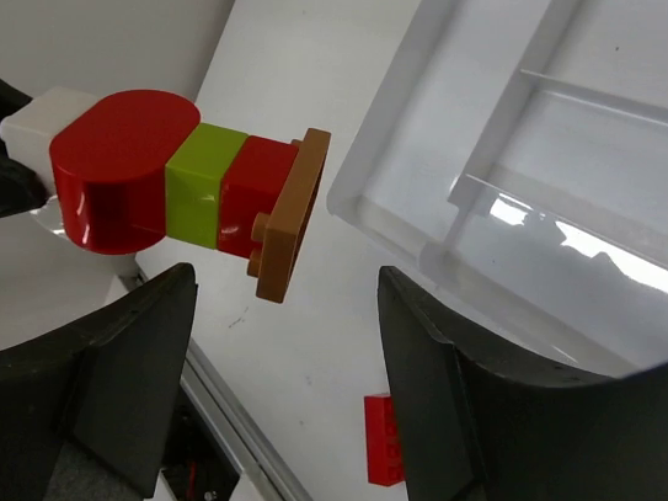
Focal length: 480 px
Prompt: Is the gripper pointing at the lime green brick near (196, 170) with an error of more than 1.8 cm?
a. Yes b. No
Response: a.

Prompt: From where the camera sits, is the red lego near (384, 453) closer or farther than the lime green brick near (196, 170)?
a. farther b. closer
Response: a.

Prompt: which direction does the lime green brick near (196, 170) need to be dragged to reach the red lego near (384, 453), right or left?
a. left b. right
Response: b.

